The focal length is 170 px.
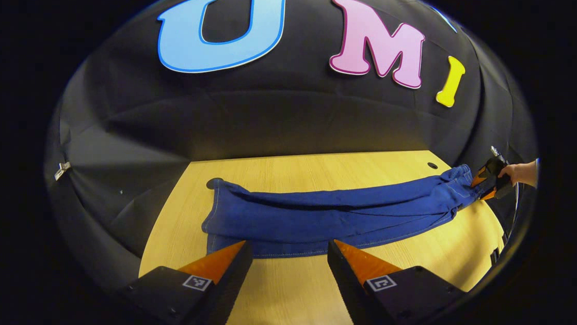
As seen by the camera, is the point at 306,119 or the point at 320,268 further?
the point at 306,119

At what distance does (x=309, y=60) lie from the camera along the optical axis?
1.016 ft

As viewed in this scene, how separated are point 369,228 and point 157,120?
61.8 centimetres

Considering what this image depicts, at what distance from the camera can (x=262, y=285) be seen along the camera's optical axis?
0.200 metres

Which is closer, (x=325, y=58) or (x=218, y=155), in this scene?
(x=325, y=58)

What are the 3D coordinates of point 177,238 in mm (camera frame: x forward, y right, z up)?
(270, -250, -187)

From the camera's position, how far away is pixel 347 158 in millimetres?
556

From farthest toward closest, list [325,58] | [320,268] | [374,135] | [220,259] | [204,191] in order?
1. [374,135]
2. [204,191]
3. [325,58]
4. [320,268]
5. [220,259]

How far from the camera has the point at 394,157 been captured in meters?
0.562

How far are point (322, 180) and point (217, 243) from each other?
12.90 inches

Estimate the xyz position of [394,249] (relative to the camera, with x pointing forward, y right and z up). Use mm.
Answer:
(239, 211, -195)

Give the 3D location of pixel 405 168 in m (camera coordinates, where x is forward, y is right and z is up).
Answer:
(0.498, 0.425, -0.020)

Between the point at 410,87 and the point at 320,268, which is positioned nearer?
the point at 320,268

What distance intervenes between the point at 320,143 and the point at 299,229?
321mm

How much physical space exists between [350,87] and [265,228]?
433 millimetres

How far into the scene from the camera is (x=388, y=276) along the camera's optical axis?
6.1 cm

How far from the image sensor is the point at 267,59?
11.77 inches

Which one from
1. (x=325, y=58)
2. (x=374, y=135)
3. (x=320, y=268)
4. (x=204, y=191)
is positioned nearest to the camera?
(x=320, y=268)

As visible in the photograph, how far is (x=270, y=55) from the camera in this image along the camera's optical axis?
11.50 inches

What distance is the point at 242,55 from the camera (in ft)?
0.907

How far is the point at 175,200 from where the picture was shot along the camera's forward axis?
0.376 meters

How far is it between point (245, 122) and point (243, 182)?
187 millimetres

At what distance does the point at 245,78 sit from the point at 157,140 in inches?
13.59
